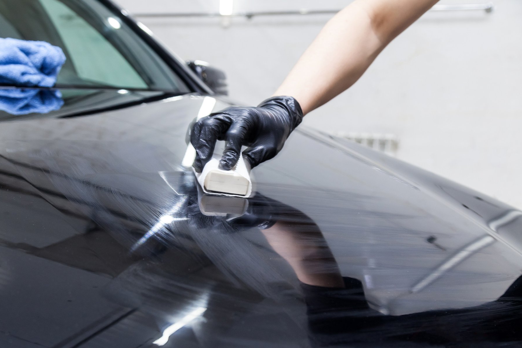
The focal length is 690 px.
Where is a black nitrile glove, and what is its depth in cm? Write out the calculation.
Pixel: (246, 132)
Edge pixels: (195, 148), (302, 114)
Size in the image = √((302 − 195)² + (148 − 114)²) = 112 px
Real size ≈ 16.9 cm
Depth = focal length × real size / size in the image = 690 × 16.9 / 112 = 104.1 cm
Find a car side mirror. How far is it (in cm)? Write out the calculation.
Pixel: (210, 76)
Edge pixels: (186, 61), (228, 91)
Size in the image = √((228 − 186)² + (91 − 61)²) = 52 px
Real size ≈ 12.7 cm
Depth = focal length × real size / size in the image = 690 × 12.7 / 52 = 168.5 cm
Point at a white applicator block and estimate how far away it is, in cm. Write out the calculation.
Pixel: (225, 179)
Edge pixels: (195, 173), (251, 182)
Size in the image = √((251 − 195)² + (182 − 173)²) = 57 px
Real size ≈ 7.2 cm
Depth = focal length × real size / size in the image = 690 × 7.2 / 57 = 87.2 cm
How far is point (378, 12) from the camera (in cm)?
132.8
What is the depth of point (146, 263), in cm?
71.7
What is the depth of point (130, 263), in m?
0.714
